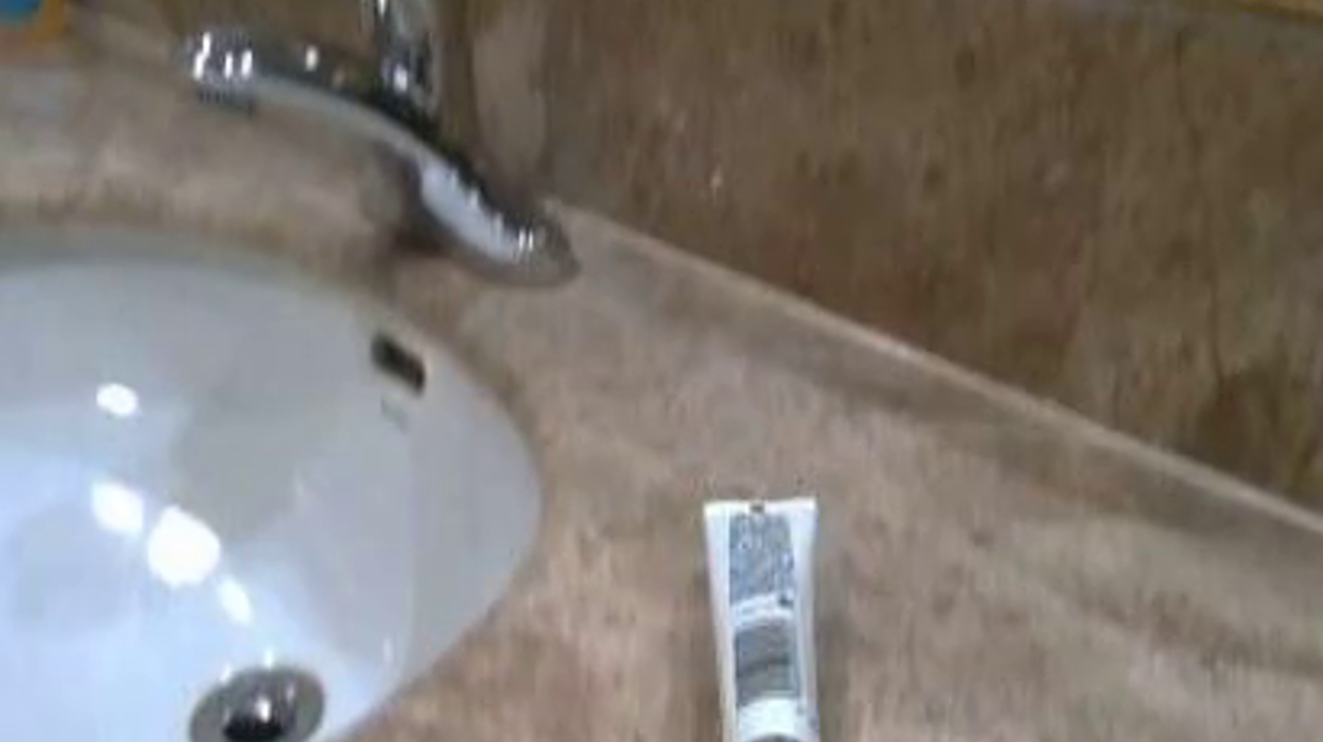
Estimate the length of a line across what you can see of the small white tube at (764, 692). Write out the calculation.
Physical size: about 2.0 cm
Edge pixels: (725, 693), (815, 691)
Apparent size = sqrt((815 - 725)^2 + (693 - 691)^2) = 90 px
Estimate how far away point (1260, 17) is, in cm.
35.3
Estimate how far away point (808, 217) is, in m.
0.486
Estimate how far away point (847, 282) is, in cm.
47.9
